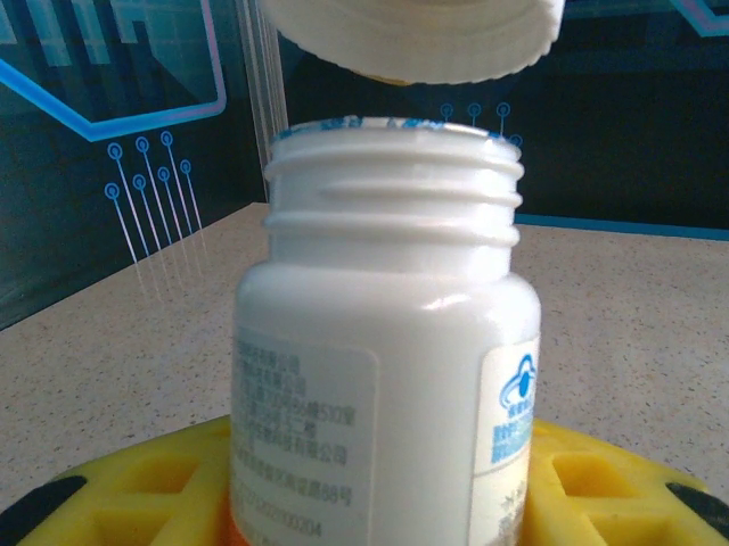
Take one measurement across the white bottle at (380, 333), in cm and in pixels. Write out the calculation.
Actual size ≈ 4.2 cm
Edge pixels: (234, 328), (538, 340)
Apparent size = √((538 - 234)² + (340 - 328)²) = 304 px
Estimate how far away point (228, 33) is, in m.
0.605
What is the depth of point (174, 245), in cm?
55.8
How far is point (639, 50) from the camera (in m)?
0.481
